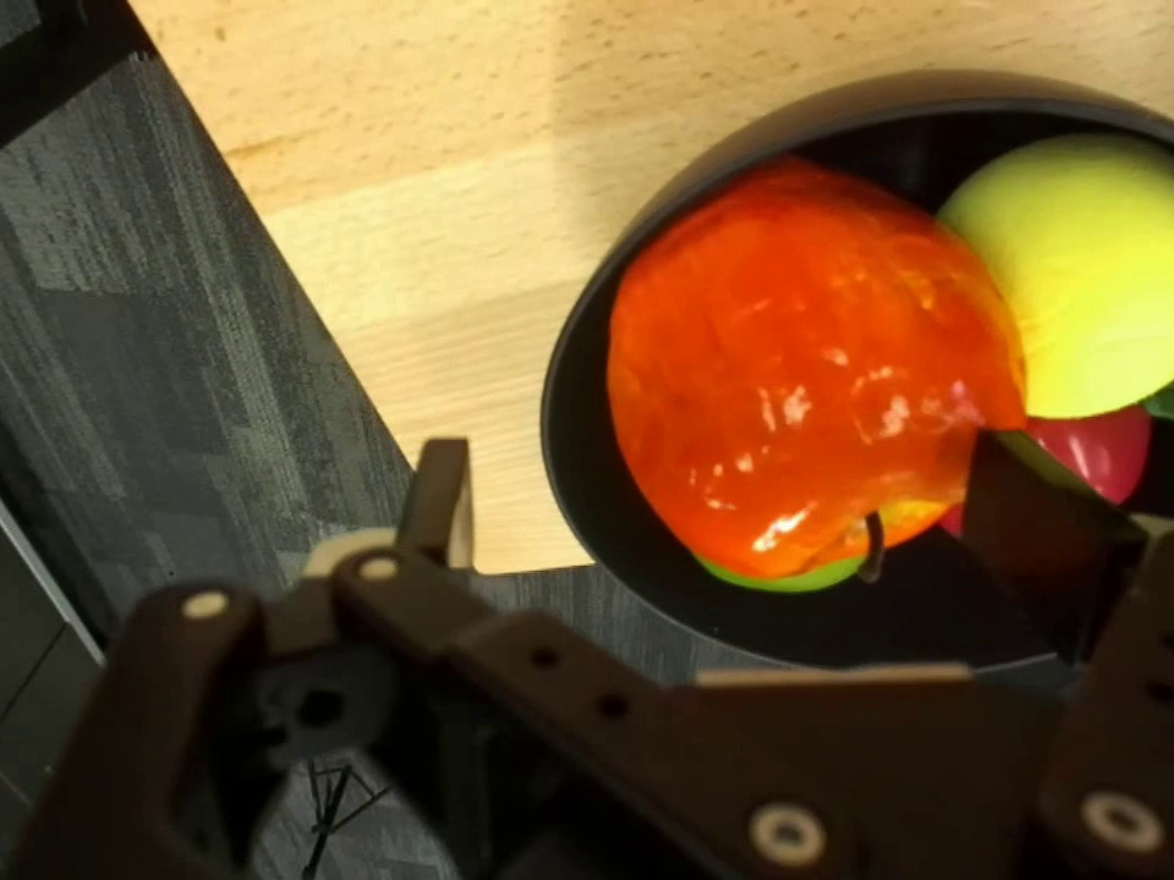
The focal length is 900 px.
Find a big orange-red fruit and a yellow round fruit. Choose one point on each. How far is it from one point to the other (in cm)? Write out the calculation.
Big orange-red fruit: pixel (807, 355), depth ≈ 15.3 cm
Yellow round fruit: pixel (1098, 270), depth ≈ 16.8 cm
Gap in the image plane ≈ 6.1 cm
Depth gap = 16.8 - 15.3 = 1.5 cm
Distance = √(gap in the image plane² + depth gap²) = √(6.1² + 1.5²) = 6.3 cm
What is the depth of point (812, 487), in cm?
15.5
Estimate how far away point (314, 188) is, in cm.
25.7
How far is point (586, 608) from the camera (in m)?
1.837
